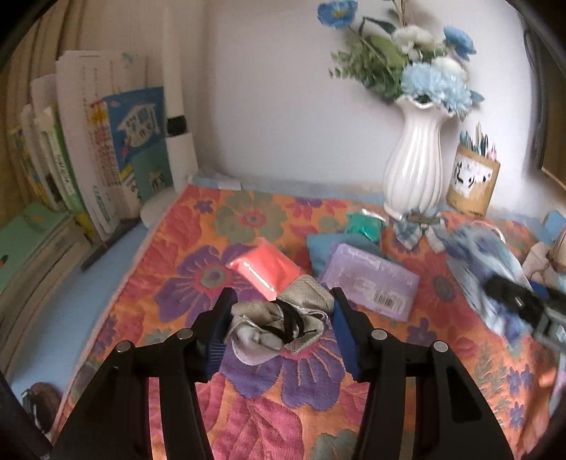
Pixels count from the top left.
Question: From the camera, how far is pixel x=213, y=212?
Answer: 0.277 m

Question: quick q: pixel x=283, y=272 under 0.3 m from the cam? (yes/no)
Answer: yes

